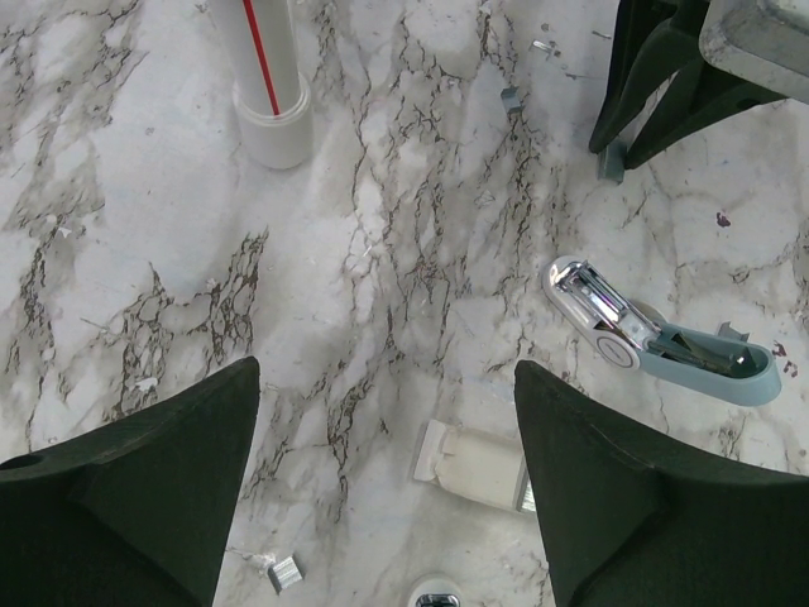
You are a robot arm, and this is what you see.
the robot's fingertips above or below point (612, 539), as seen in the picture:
above
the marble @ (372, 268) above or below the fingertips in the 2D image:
above
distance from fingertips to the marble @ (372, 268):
11 cm
